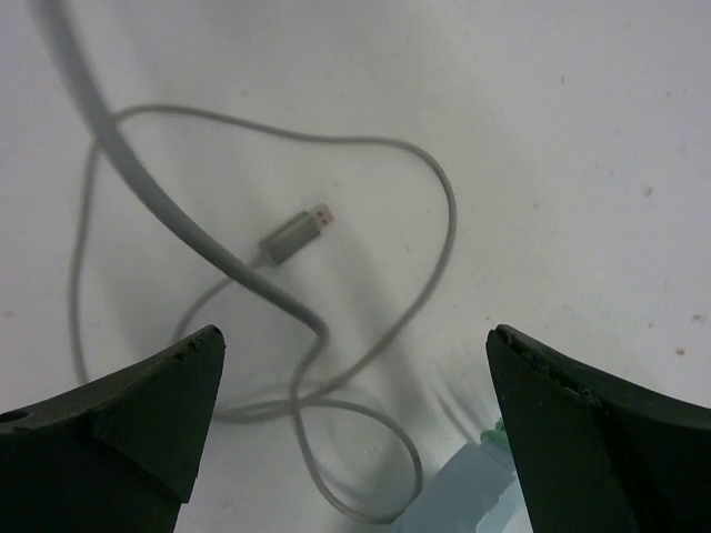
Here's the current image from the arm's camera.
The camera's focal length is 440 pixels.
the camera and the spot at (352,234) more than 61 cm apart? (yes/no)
No
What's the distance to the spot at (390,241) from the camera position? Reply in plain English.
About 27.1 cm.
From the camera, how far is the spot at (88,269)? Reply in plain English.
Looks like 25.1 cm.
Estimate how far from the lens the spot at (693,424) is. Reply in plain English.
The spot at (693,424) sits about 6.5 cm away.
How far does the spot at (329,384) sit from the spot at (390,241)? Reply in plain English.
roughly 9.3 cm
